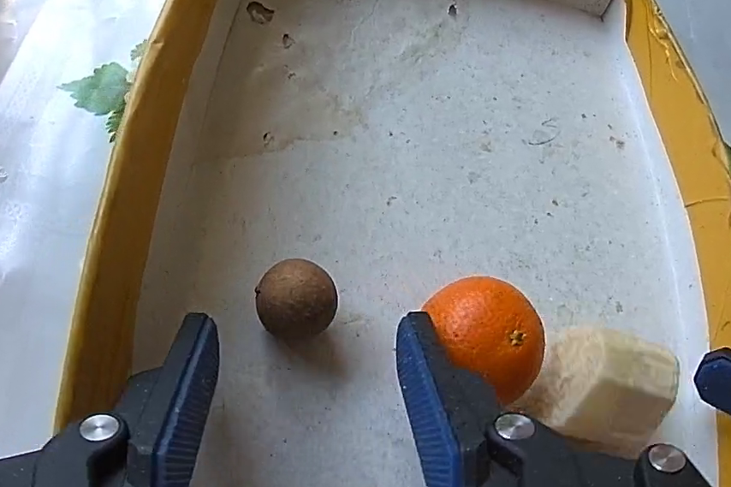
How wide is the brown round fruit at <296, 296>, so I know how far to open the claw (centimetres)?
To fit around the brown round fruit at <296, 296>, the fingers should spread 2.0 centimeters.
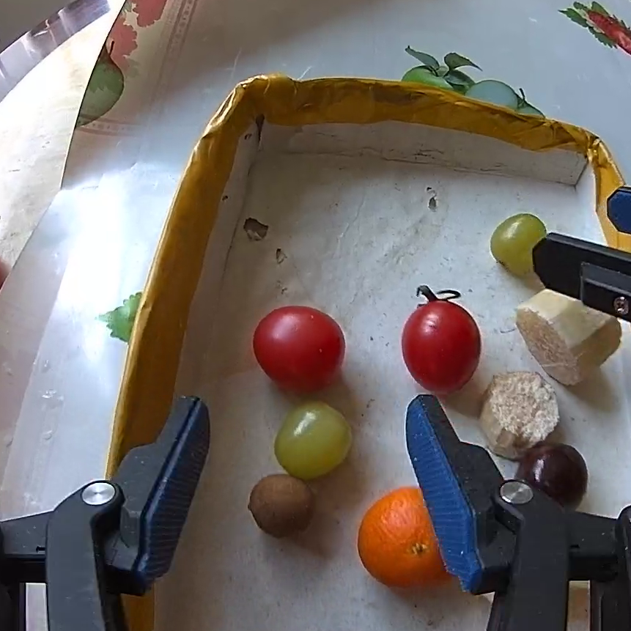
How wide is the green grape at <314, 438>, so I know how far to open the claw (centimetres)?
To fit around the green grape at <314, 438>, the fingers should spread 2.2 centimeters.
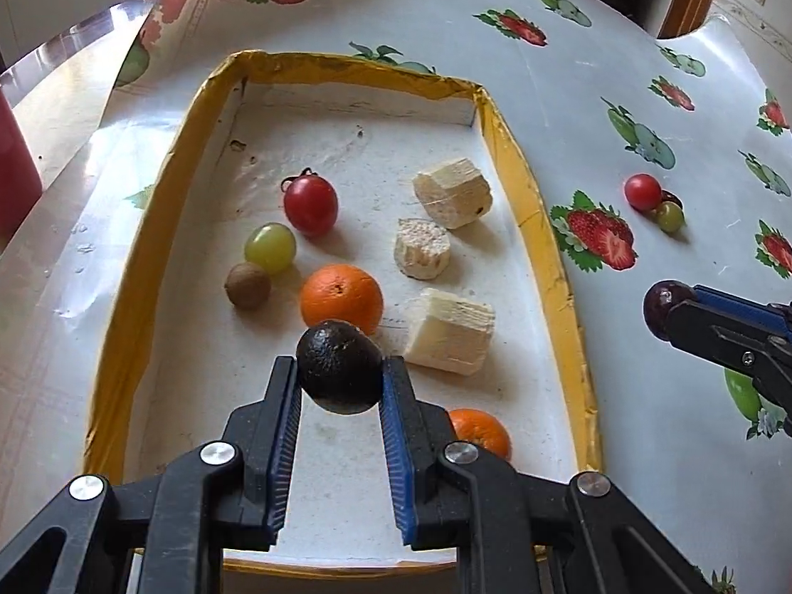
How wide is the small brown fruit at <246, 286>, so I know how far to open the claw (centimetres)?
To fit around the small brown fruit at <246, 286>, the fingers should spread 2.0 centimeters.
